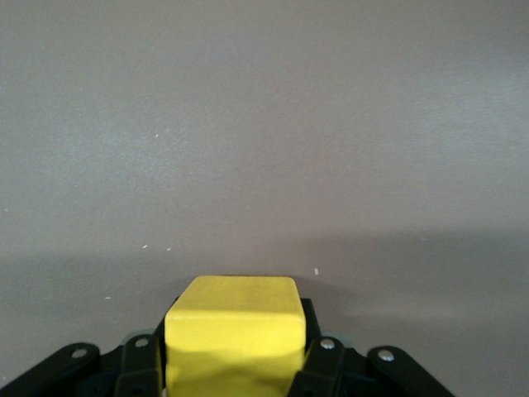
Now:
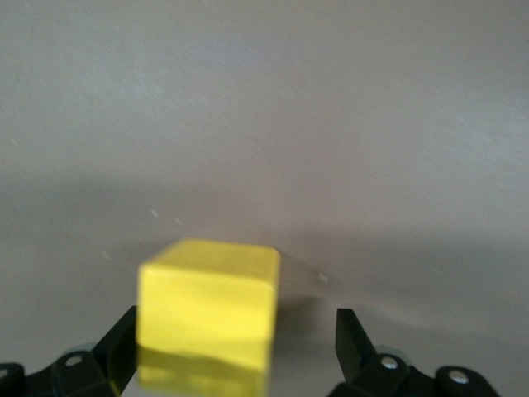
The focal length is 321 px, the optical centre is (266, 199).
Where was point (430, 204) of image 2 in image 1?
[401, 179]
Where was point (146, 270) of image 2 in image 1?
moved
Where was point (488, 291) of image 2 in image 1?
[481, 249]
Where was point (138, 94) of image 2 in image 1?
[111, 144]
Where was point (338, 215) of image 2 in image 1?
[318, 210]
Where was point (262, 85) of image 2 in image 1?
[220, 109]
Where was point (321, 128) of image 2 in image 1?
[282, 134]
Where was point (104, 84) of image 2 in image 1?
[80, 143]
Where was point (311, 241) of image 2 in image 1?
[299, 241]
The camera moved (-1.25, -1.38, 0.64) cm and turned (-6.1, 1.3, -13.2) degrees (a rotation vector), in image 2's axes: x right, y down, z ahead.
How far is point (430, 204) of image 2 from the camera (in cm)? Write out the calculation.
Match in image 1: (401, 179)
Lens distortion: small
Without the rotation = (401, 179) rotated by (6.1, -1.3, 13.2) degrees = (398, 176)
Shift in x = 398 − 430 = -32 px
Pixels from centre = 398 − 266 = 132 px
Depth = (focal length × move right − pixels from centre × move ahead) / shift = (321 × (-1.25) − 132 × 0.64) / (-32) = (-401.25 − 84.48) / (-32) = -485.73 / (-32) = 15.2 cm
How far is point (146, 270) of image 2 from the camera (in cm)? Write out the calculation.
Match in image 1: it moved, so can't triangulate
Depth by eye ≈ 11.3 cm
